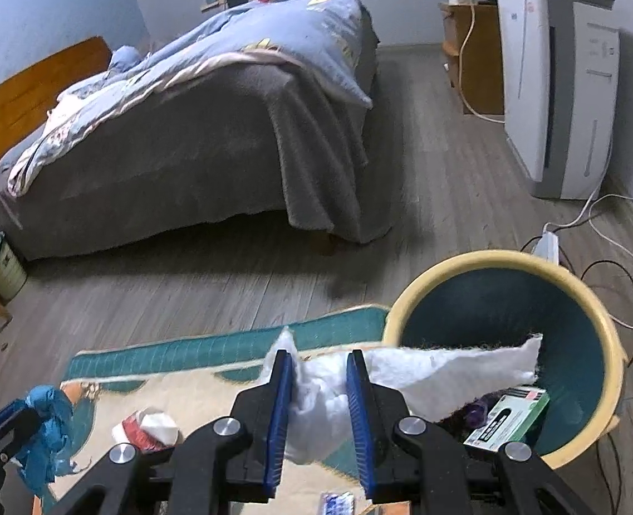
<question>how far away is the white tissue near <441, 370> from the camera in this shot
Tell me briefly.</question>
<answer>Somewhere near 4.8 inches.</answer>
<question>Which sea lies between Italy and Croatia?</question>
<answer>The Adriatic Sea</answer>
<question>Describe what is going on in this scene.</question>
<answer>A black gripper with blue pads is holding a white tissue in front of an open bin in a bedroom. Other bits of litter lie on the rug nearby, and there is another gripper at the left edge with crumpled blue plastic by it. Behind them are a bed and a tall white and grey appliance on a wood-look floor.</answer>
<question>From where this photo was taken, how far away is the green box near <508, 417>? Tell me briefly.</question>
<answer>Approximately 14.6 inches.</answer>
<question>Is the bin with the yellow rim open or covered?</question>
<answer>Open, with no lid</answer>
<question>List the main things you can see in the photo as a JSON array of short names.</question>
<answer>["bed", "blue patterned bedding", "grey blanket", "tall white and grey appliance", "wooden cabinet", "yellow-rimmed bin", "green and white box", "white tissue", "rug", "crumpled blue plastic", "red and white crumpled wrapper", "cables", "power strip", "gripper jaws"]</answer>
